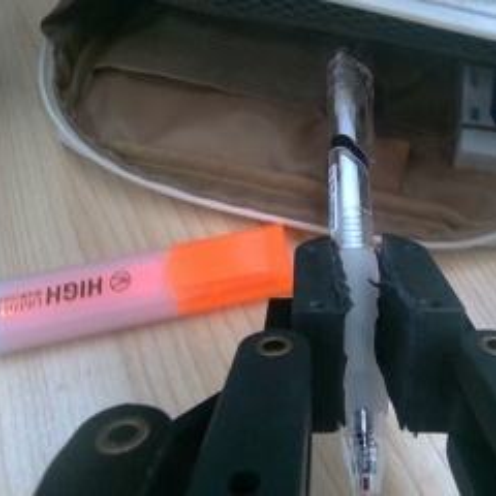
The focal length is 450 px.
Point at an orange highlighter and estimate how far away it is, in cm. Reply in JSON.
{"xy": [67, 304], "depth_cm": 14.7}
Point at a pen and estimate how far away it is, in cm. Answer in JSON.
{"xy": [350, 79], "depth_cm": 14.7}
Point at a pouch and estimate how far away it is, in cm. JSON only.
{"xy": [182, 81], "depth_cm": 18.7}
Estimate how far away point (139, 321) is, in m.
0.150
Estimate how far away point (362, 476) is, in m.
0.088
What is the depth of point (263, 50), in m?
0.191
